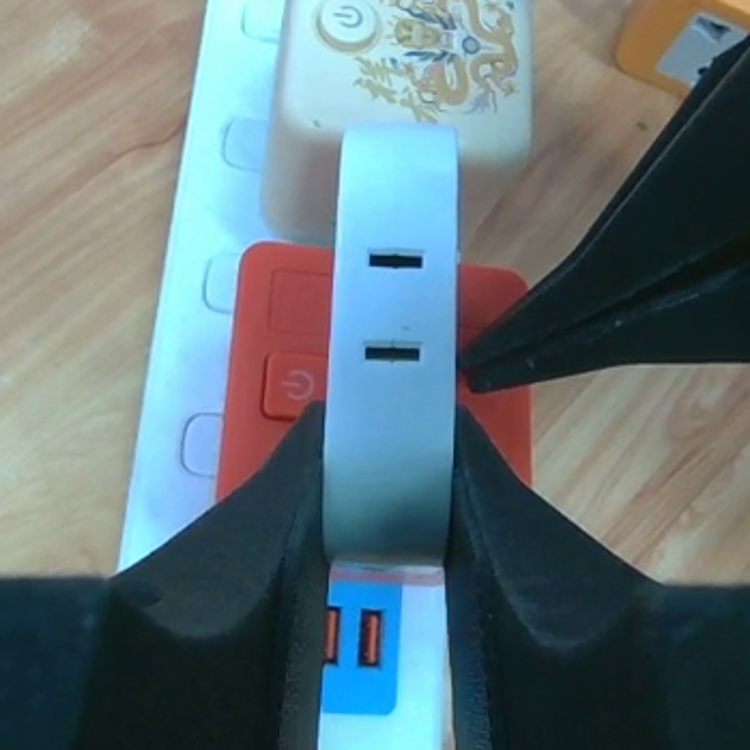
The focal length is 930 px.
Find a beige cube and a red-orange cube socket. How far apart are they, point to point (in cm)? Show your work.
Beige cube: pixel (409, 13), depth ≈ 20.6 cm
Red-orange cube socket: pixel (282, 289), depth ≈ 18.1 cm
Difference across the image ≈ 6.7 cm
Depth difference = 20.6 − 18.1 = 2.5 cm
Total distance = √(difference across the image² + depth difference²) = √(6.7² + 2.5²) = 7.2 cm
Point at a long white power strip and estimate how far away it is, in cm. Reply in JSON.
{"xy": [377, 748], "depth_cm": 20.8}
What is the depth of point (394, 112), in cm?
19.7
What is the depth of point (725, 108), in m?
0.111
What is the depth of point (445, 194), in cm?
12.7
